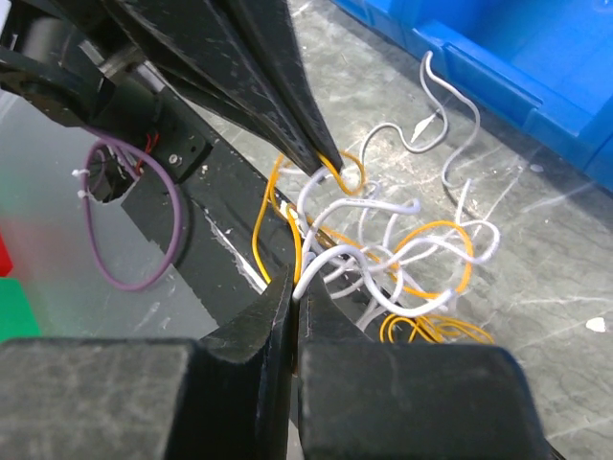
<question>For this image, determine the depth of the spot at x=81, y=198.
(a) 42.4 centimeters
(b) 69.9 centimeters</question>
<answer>(a) 42.4 centimeters</answer>
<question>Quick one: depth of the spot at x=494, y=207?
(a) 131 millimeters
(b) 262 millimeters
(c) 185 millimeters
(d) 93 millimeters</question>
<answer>(b) 262 millimeters</answer>
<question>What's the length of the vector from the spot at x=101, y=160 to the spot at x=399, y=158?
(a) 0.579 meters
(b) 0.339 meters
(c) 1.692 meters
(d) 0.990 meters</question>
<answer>(b) 0.339 meters</answer>
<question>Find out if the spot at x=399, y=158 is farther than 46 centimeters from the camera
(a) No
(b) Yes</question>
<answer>(a) No</answer>
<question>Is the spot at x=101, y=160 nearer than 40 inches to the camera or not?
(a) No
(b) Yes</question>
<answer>(b) Yes</answer>
